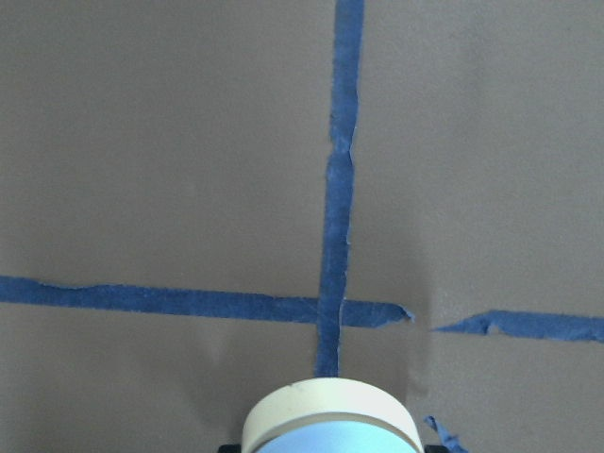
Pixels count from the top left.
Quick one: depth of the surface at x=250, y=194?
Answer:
The depth is 161 millimetres.
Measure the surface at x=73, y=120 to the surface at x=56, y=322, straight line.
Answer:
Around 75 millimetres.
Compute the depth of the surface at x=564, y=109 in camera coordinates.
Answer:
158 millimetres from the camera.
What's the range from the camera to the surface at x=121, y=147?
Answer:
Around 159 millimetres.
